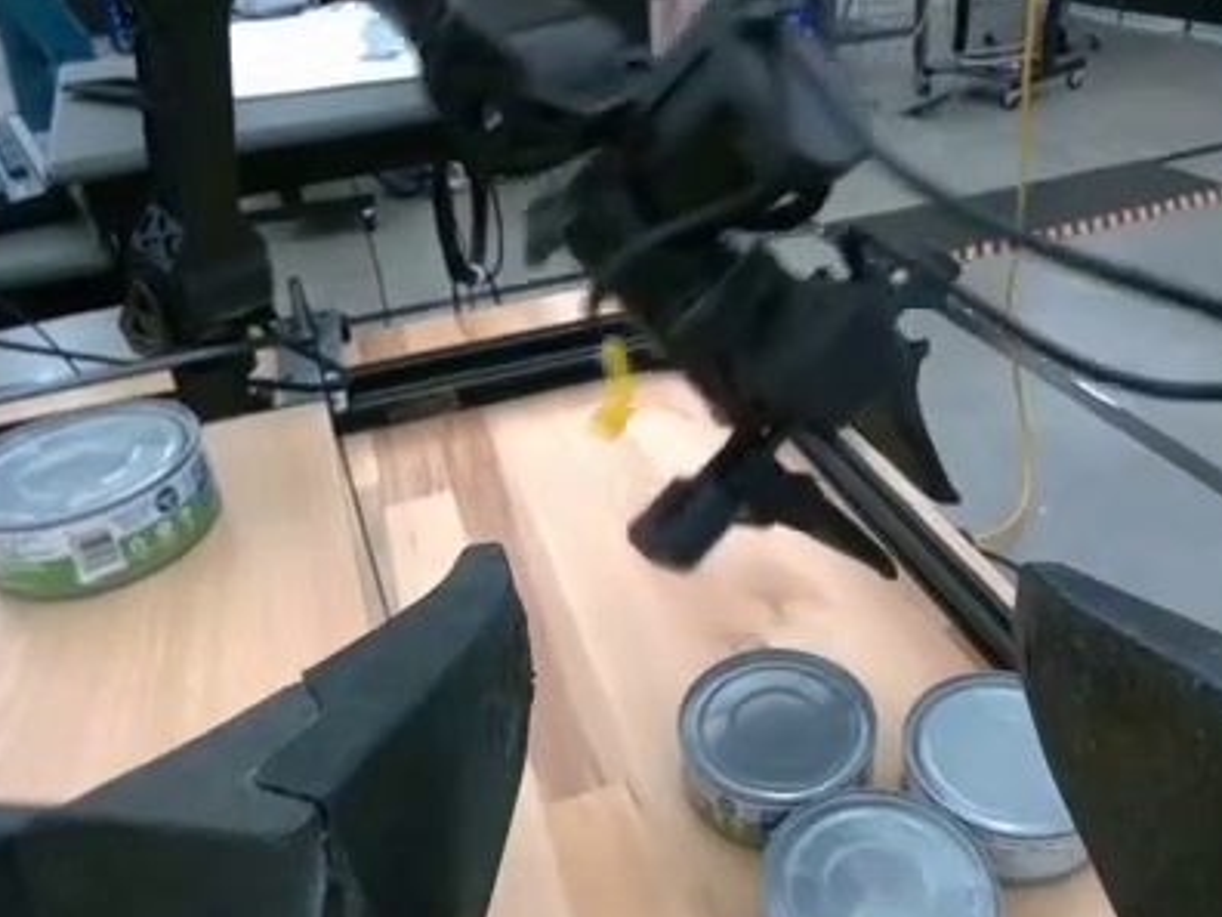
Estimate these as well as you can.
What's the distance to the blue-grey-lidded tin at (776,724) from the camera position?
It's roughly 43.4 cm from the lens.
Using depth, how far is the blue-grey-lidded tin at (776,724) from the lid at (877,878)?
My estimate is 8.4 cm.
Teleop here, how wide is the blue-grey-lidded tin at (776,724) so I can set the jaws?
Probably around 8.9 cm.
